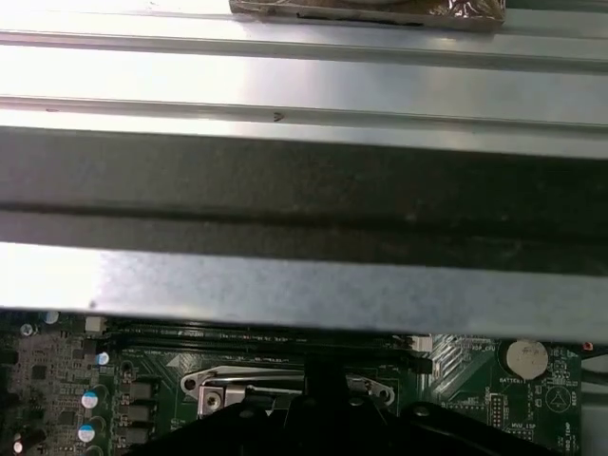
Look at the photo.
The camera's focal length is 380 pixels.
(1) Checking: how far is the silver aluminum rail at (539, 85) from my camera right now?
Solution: Estimated at 0.221 m.
